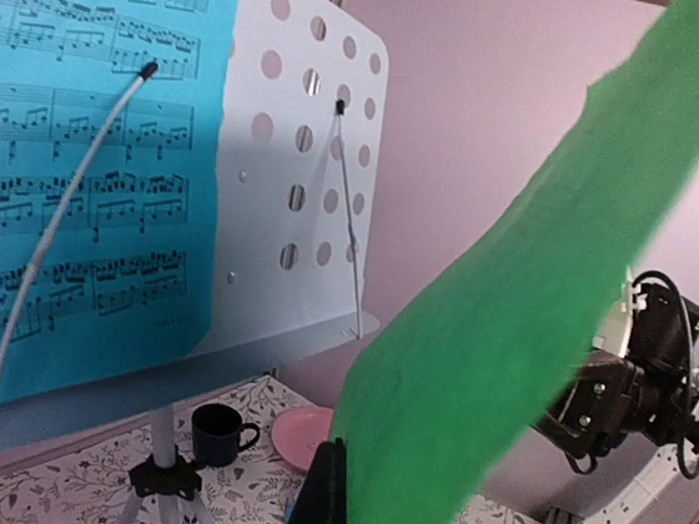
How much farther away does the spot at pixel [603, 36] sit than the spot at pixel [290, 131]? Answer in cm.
27.6

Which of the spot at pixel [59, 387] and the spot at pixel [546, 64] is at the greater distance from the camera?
spot at pixel [546, 64]

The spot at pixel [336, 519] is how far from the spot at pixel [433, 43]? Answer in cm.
81.5

